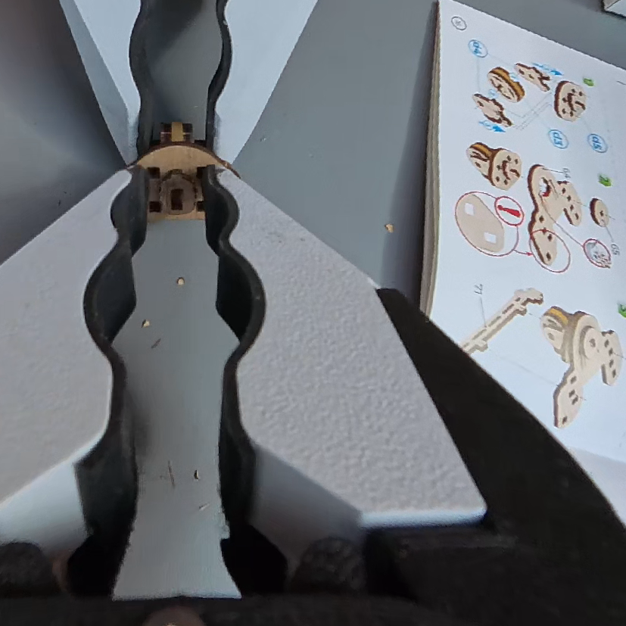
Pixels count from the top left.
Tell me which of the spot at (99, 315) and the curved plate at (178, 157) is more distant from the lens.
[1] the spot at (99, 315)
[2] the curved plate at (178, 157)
[2]
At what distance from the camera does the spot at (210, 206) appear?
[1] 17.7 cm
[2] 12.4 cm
[2]
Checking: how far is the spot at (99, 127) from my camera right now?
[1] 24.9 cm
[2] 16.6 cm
[2]
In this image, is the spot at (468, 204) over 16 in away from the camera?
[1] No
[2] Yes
[1]
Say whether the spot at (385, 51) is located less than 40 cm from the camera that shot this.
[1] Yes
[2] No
[1]
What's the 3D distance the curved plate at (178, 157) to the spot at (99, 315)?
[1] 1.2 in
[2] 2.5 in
[2]
